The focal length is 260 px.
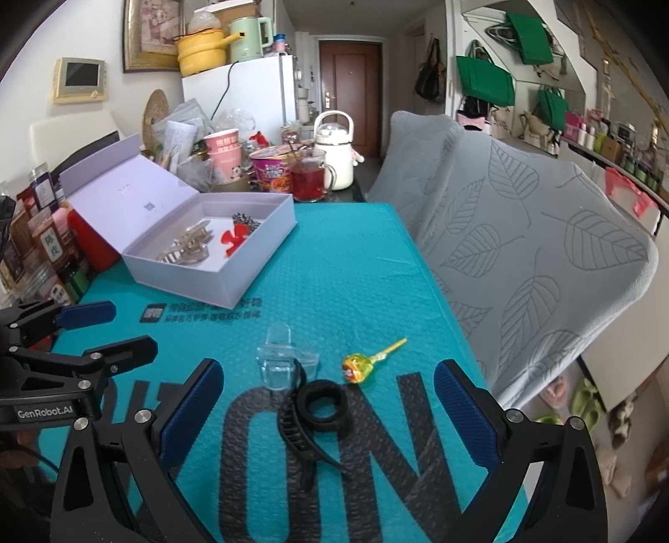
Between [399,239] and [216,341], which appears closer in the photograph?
[216,341]

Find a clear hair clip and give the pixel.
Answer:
[279,363]

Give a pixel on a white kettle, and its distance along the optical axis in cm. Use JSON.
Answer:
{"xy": [335, 150], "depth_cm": 52.3}

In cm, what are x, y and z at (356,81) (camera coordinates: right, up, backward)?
(40.1, 296.9, -288.7)

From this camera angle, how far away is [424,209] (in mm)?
666

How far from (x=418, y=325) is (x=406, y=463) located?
5.87 inches

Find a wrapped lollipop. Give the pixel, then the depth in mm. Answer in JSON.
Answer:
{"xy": [359, 365], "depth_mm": 217}

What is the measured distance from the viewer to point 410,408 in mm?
200

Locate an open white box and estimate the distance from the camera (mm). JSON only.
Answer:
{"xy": [217, 288], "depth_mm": 284}

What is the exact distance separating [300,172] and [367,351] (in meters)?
0.40

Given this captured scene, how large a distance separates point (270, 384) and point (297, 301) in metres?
0.12

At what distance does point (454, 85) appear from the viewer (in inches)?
48.61

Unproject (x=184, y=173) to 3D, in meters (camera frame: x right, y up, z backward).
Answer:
(-0.313, 0.240, -0.457)

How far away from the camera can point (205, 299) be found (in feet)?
1.01

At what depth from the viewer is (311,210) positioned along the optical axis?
48.0 centimetres

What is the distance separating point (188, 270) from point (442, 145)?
636 mm

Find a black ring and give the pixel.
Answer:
[317, 409]

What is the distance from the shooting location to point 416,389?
8.38 inches

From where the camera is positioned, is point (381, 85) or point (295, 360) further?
point (381, 85)

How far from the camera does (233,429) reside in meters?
0.19

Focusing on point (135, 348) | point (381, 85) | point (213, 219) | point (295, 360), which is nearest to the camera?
point (135, 348)

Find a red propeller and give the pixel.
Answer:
[234,242]

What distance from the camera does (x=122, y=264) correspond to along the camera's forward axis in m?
0.40
